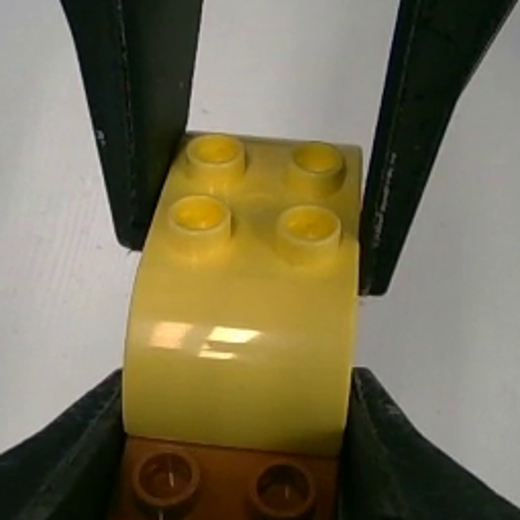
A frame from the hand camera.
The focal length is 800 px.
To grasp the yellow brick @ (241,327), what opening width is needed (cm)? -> 3.0 cm
